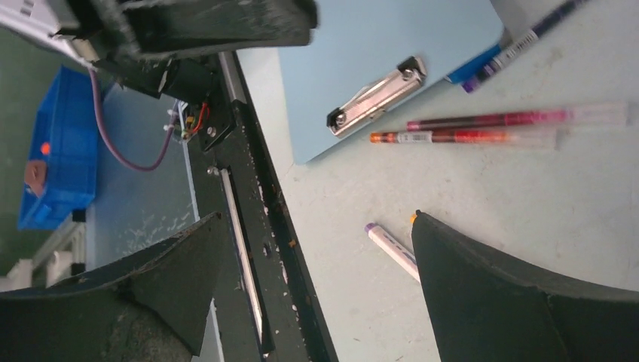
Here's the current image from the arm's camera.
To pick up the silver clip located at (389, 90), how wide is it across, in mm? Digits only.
29
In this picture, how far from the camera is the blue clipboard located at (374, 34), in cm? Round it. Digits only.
31
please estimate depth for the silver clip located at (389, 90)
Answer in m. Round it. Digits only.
0.28
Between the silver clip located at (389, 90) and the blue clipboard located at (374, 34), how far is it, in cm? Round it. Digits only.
7
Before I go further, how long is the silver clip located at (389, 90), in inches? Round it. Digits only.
4
